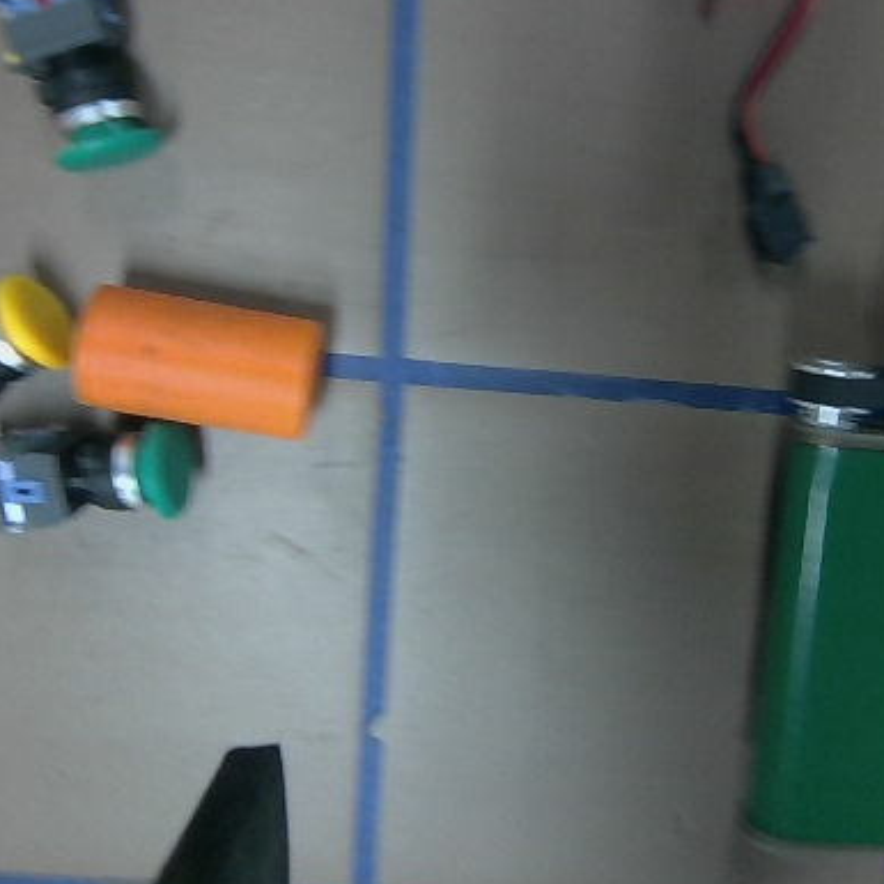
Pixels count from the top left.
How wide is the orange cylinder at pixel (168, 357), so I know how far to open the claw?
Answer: 43 mm
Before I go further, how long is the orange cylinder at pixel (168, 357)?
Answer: 85 mm
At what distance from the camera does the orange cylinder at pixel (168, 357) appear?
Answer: 378 mm
